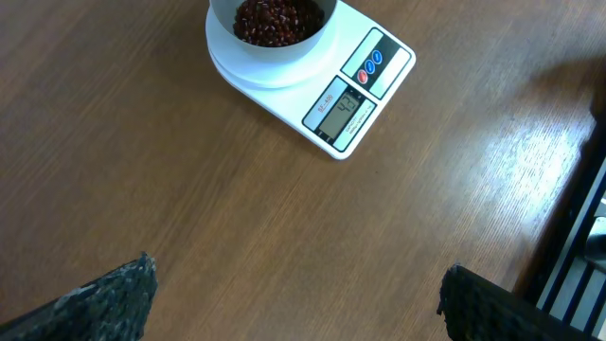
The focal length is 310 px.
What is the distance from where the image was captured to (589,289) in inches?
11.60

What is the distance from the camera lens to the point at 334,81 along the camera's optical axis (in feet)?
1.091

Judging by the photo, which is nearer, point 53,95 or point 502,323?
point 502,323

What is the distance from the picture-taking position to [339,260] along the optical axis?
1.045 ft

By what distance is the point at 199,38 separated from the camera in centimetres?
36.9

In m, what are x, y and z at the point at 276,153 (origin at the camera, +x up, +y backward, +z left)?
(0.019, -0.340, 0.031)

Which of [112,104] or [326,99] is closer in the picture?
[326,99]

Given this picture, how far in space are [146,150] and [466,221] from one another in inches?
14.09

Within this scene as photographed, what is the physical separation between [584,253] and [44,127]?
1.932 feet

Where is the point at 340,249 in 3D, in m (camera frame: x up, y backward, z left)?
(-0.082, -0.321, -0.038)

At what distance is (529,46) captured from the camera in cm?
36.4

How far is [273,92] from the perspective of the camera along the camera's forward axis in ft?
1.071

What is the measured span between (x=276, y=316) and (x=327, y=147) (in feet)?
0.591

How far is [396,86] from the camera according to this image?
0.340 metres

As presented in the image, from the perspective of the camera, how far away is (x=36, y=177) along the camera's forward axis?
0.338m

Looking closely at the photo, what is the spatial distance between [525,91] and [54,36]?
566mm

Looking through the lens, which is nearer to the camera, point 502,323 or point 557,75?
point 502,323

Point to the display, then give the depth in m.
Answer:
(338, 107), 0.330 m
